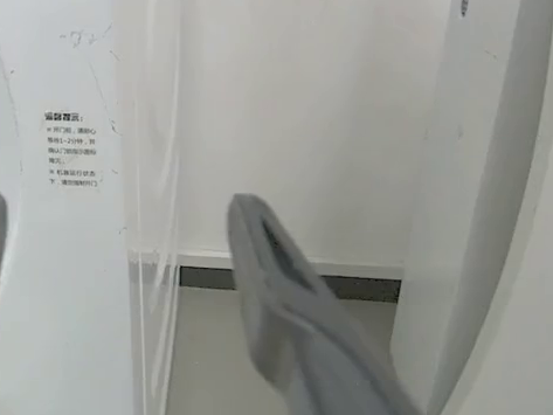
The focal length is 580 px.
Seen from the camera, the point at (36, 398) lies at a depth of 408 mm.
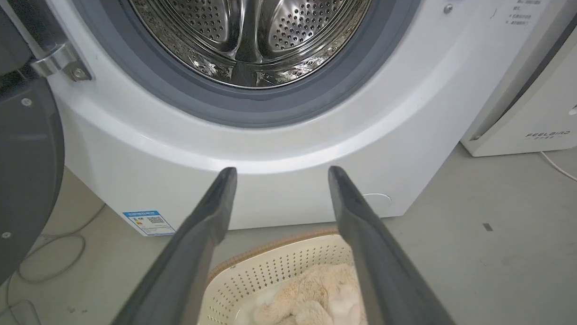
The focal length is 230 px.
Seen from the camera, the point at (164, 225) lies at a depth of 494 mm.
